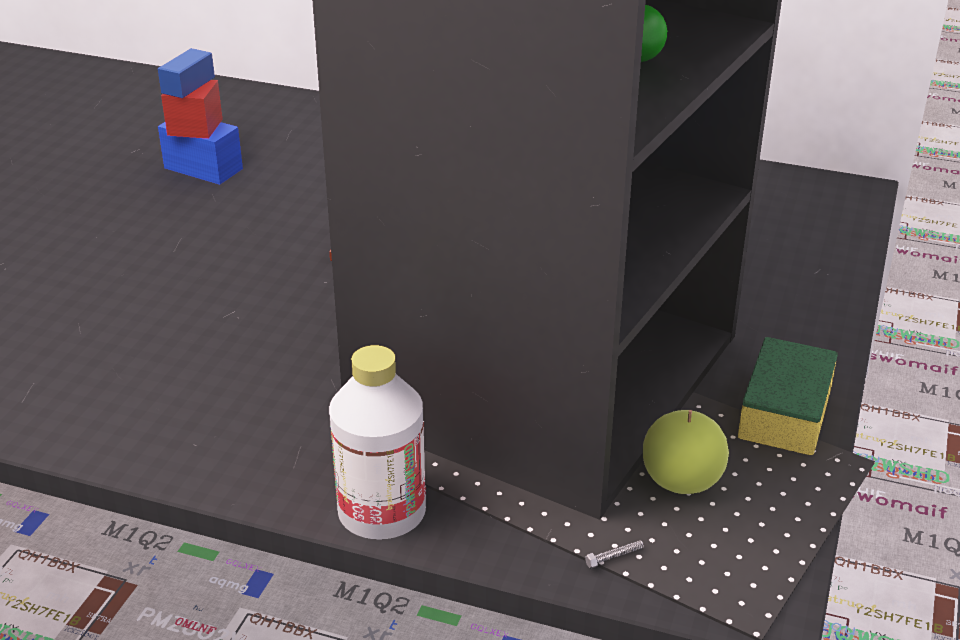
Q: What's the depth to the sponge at 787,395? In millimetres, please. Answer in a sentence.
A: The sponge at 787,395 is at a depth of 1029 millimetres.
Q: I want to know how far the cube at 193,112 is from the camera. In millimetres, please. Answer in a sentence.
A: The cube at 193,112 has a depth from the camera of 1354 millimetres.
Q: Tell me how far into the scene the bottle at 378,448 sits, measured from the camera. In millimetres, please. Answer in a sentence.
A: The image puts the bottle at 378,448 at a depth of 908 millimetres.
